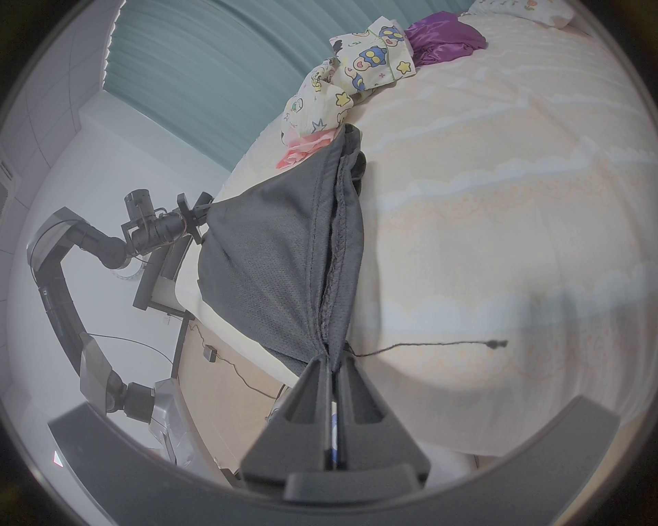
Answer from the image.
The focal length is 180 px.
the spot at pixel [379, 210] camera range - 11.5 cm
greater camera distance (the spot at pixel [306, 255], the spot at pixel [376, 259]) - the spot at pixel [306, 255]
distance camera to the spot at pixel [446, 212] - 8.4 cm
Distance (the spot at pixel [306, 255], the spot at pixel [379, 210]) - 5.9 cm
the spot at pixel [339, 199] or the spot at pixel [286, 189] nearer camera - the spot at pixel [339, 199]
distance from the spot at pixel [376, 259] to the spot at pixel [339, 199] - 5.4 cm
measured depth of the spot at pixel [278, 271] - 13.5 cm
